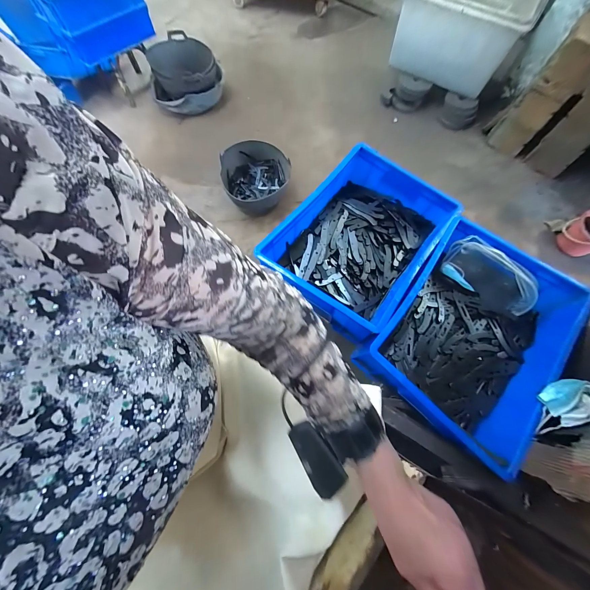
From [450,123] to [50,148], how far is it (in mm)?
2348

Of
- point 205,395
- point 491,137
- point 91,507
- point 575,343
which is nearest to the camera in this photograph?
point 91,507

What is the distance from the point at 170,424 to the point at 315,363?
0.440 ft

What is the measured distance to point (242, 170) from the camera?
150.1 cm

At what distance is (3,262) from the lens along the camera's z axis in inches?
3.77

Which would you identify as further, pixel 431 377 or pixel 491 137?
pixel 491 137

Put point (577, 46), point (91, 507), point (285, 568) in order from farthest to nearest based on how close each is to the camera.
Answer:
point (577, 46)
point (285, 568)
point (91, 507)

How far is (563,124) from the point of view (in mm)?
1429

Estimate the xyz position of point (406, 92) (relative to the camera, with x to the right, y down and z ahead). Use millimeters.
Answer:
(803, -1454, 1827)

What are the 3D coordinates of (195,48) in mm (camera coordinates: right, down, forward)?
(-654, -1625, 1677)

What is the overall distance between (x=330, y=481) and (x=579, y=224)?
1.947m

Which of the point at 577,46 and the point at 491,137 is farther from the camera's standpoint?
the point at 491,137

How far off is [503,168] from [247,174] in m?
1.622

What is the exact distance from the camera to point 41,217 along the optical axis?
96 millimetres

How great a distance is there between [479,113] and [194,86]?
1.921m

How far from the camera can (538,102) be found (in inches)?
56.99

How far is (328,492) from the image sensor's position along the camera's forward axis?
0.829ft

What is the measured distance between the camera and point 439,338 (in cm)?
57.2

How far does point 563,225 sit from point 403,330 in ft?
5.276

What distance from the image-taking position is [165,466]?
17.9cm

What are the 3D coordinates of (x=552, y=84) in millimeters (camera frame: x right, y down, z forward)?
(1382, -1131, 1363)

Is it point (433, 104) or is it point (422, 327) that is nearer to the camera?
point (422, 327)

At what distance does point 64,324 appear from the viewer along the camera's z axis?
120mm
